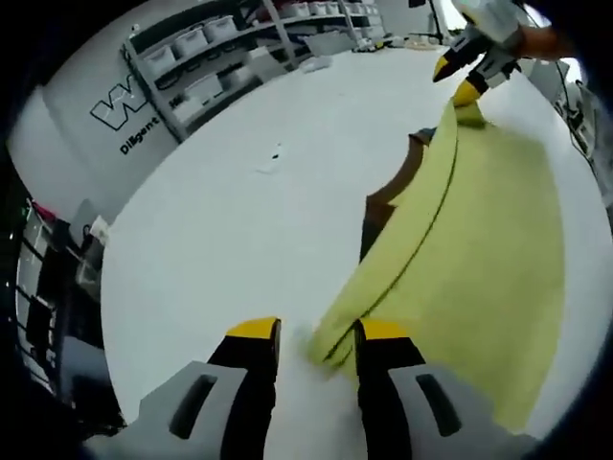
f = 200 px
the white counter at 239,221 z-depth (cm) = 22.5
camera-to-spot at pixel 170,333 distance (cm) = 16.4
estimated depth of the spot at pixel 382,179 (cm) = 19.3
the spot at pixel 324,271 depth (from camera) (cm) = 15.9
lens-to-spot at pixel 446,99 distance (cm) = 26.7
the spot at pixel 394,168 depth estimate (cm) = 19.8
camera depth of the spot at pixel 283,212 (cm) = 21.0
range to the spot at pixel 433,192 (cm) = 15.9
